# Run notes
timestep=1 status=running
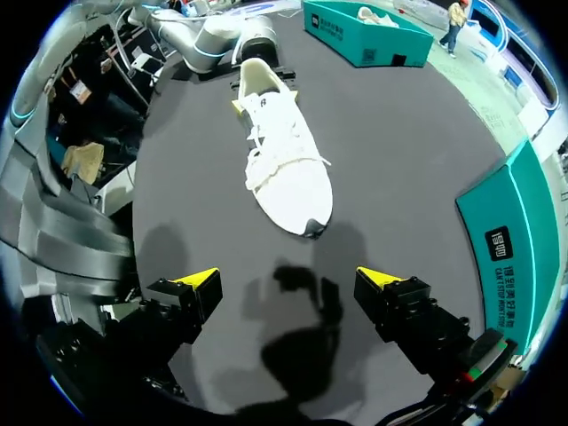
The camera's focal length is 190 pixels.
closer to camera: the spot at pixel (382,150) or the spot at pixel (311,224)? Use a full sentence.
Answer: Out of the spot at pixel (382,150) and the spot at pixel (311,224), closest to the camera is the spot at pixel (311,224).
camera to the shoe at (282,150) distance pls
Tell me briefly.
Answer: The shoe at (282,150) is at a depth of 225 millimeters.
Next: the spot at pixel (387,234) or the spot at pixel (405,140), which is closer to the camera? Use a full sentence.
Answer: Comparing the spot at pixel (387,234) with the spot at pixel (405,140), the nearer to the camera is the spot at pixel (387,234).
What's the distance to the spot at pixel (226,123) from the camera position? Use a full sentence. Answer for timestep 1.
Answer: The distance from the camera to the spot at pixel (226,123) comes out to 349 millimeters.
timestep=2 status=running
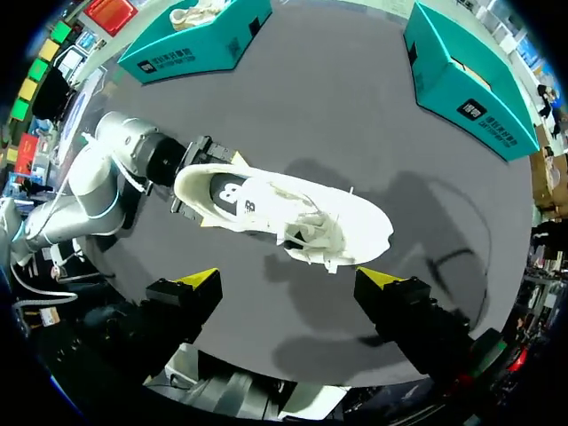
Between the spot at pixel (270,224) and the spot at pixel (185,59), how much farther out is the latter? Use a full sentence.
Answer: The depth of the spot at pixel (185,59) exceeds that of the spot at pixel (270,224) by 89 millimeters.
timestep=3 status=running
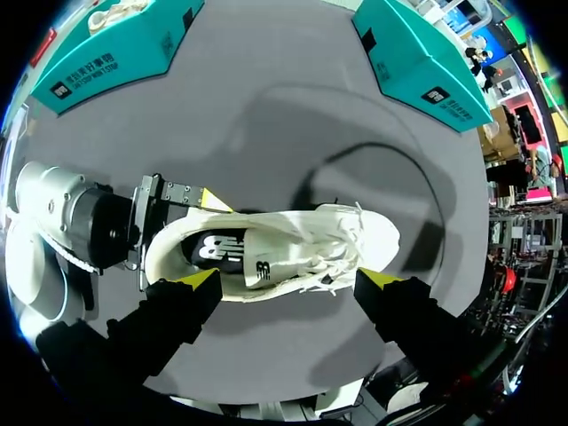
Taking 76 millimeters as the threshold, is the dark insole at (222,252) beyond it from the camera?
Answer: yes
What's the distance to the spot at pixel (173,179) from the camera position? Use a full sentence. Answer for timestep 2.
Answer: Seen from the camera, the spot at pixel (173,179) lies at a depth of 253 millimeters.
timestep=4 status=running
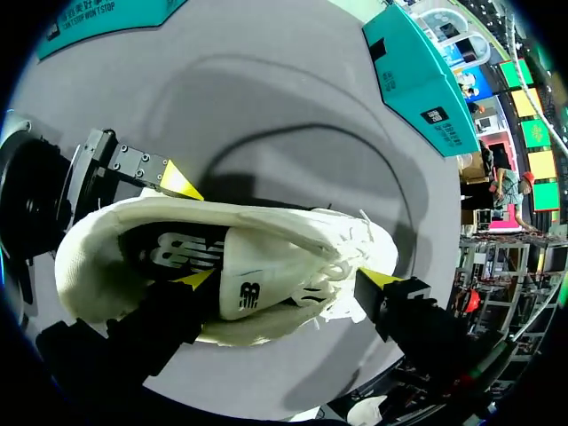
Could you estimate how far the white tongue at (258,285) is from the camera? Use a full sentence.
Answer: From the lens, the white tongue at (258,285) is about 93 millimeters away.
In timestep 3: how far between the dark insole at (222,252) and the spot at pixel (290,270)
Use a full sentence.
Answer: The distance from the dark insole at (222,252) to the spot at pixel (290,270) is 77 millimeters.
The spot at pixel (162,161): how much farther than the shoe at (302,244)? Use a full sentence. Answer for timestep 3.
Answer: From the viewpoint, the spot at pixel (162,161) is farther than the shoe at (302,244) by approximately 46 millimeters.
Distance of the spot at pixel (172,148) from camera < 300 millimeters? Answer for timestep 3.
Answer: yes
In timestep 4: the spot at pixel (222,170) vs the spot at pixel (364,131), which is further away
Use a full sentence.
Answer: Between the spot at pixel (364,131) and the spot at pixel (222,170), the one that lies farther from the camera is the spot at pixel (364,131).
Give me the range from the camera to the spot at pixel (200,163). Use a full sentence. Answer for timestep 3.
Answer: The depth at the spot at pixel (200,163) is 221 millimeters.
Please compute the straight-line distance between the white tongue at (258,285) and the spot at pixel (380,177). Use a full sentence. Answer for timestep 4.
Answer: The estimated distance from the spot at pixel (380,177) to the white tongue at (258,285) is 247 millimeters.
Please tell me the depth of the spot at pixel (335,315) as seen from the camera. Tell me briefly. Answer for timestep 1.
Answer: The depth of the spot at pixel (335,315) is 221 millimeters.
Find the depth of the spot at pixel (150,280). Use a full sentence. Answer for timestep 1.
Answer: Relative to the camera, the spot at pixel (150,280) sits at a depth of 262 millimeters.
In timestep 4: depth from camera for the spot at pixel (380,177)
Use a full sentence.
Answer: The camera sees the spot at pixel (380,177) at a depth of 263 millimeters.
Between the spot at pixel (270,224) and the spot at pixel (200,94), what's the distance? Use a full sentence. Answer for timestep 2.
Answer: Measured point to point, the spot at pixel (270,224) and the spot at pixel (200,94) are 346 millimeters apart.
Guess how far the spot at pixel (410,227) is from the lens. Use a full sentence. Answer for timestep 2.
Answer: In camera coordinates, the spot at pixel (410,227) has a depth of 264 millimeters.
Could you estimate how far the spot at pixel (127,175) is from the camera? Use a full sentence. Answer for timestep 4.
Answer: The distance from the camera to the spot at pixel (127,175) comes out to 97 millimeters.
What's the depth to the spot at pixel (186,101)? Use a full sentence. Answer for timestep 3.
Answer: The spot at pixel (186,101) has a depth from the camera of 218 millimeters.
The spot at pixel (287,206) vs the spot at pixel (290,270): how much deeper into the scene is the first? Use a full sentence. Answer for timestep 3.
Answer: Along the optical axis, the spot at pixel (287,206) is offset behind the spot at pixel (290,270) by 86 millimeters.
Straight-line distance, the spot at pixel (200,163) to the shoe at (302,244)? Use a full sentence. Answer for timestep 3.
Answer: The actual distance between the spot at pixel (200,163) and the shoe at (302,244) is close to 164 millimeters.
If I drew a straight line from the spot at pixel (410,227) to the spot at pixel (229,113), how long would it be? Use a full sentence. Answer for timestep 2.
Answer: From the spot at pixel (410,227) to the spot at pixel (229,113) it is 385 millimeters.
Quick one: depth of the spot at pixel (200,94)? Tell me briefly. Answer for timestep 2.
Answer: The depth of the spot at pixel (200,94) is 334 millimeters.
